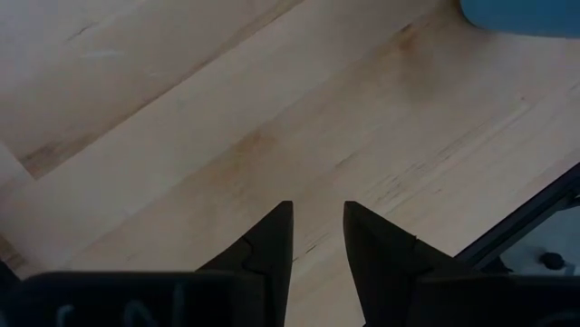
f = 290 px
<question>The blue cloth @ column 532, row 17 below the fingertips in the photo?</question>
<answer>No.</answer>
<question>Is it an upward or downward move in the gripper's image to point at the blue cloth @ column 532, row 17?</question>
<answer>Camera frame says up.</answer>
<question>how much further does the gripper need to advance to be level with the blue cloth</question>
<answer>2.5 in.</answer>
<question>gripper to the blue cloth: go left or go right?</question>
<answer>Looks like right.</answer>
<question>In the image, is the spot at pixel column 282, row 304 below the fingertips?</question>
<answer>Yes.</answer>
